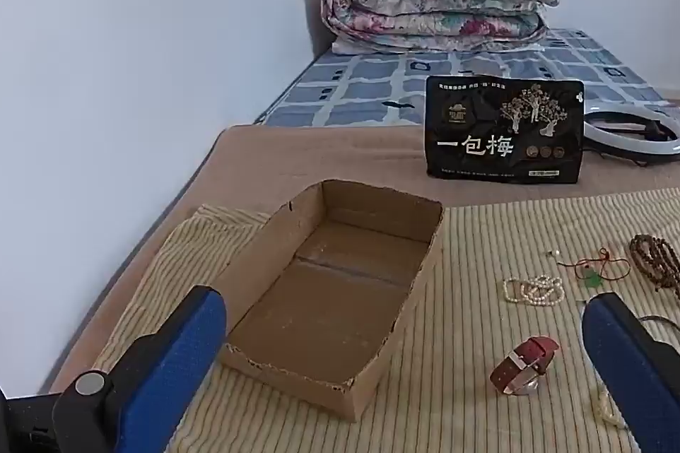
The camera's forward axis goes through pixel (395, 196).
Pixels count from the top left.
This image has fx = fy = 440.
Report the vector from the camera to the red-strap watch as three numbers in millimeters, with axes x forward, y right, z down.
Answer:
[308, 102, 149]
